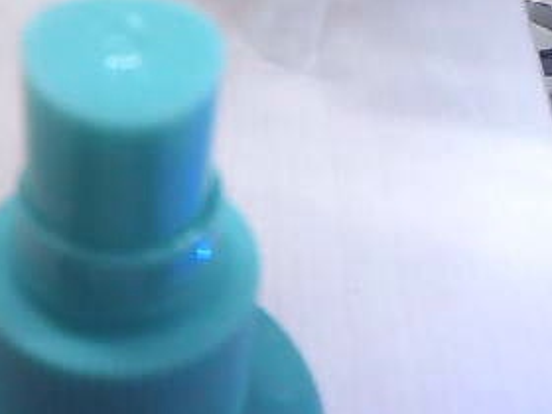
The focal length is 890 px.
<question>Estimate the camera's range to the spot at <133, 18>.
Options: 4.3 centimeters | 6.9 centimeters</question>
<answer>6.9 centimeters</answer>
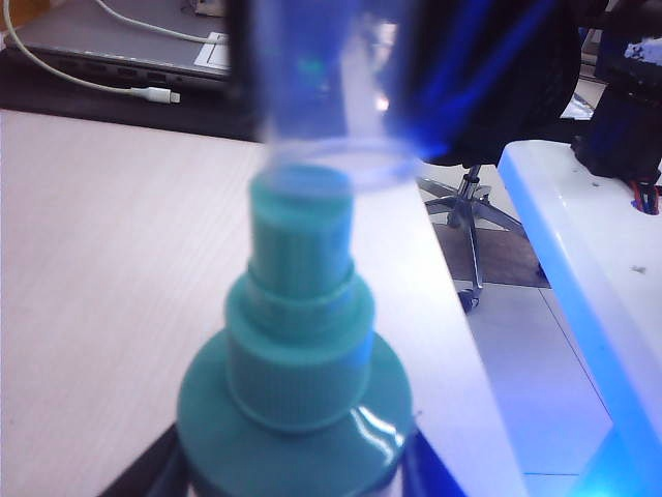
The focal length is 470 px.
<question>Estimate the camera's range to the spot at <187, 211>.
Options: 16.2 centimeters | 24.3 centimeters | 7.2 centimeters | 10.8 centimeters</question>
<answer>24.3 centimeters</answer>
